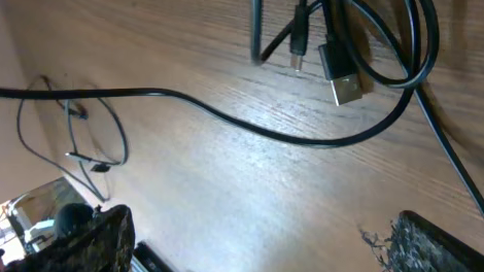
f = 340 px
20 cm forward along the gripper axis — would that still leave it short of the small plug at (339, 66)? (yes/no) no
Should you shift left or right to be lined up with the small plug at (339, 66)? right
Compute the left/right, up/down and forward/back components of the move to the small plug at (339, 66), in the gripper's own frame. 3.2 cm to the right / 2.3 cm up / 7.2 cm forward
